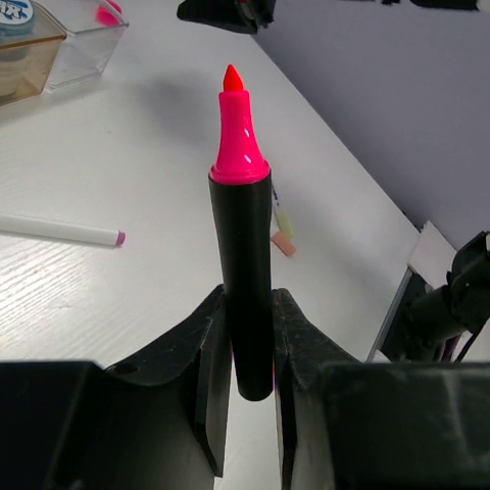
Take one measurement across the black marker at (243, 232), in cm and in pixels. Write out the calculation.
Actual span ≈ 1.4 cm
Edges: (217, 235), (269, 231)
Apparent span = √((269 − 217)² + (235 − 231)²) = 52 px
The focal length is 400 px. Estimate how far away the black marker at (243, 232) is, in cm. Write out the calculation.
Depth = focal length × actual span ÷ apparent span = 400 × 1.4 ÷ 52 = 10.8 cm
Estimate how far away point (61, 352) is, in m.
0.26
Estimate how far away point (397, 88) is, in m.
0.70
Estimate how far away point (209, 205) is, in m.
0.41
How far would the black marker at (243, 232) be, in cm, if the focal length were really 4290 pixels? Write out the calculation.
Depth = focal length × actual span ÷ apparent span = 4290 × 1.4 ÷ 52 = 115.5 cm
